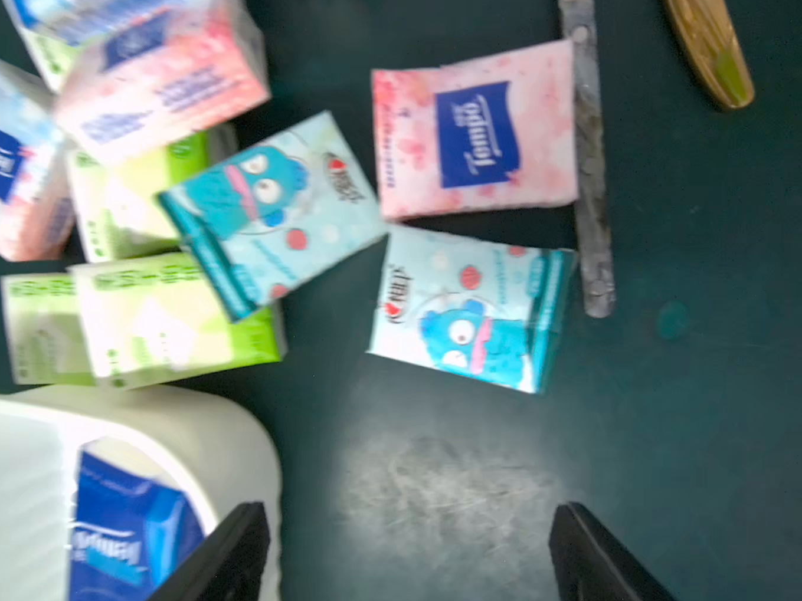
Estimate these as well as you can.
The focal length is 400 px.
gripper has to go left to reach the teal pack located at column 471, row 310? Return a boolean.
false
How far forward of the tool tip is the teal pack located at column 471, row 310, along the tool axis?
approx. 7.6 cm
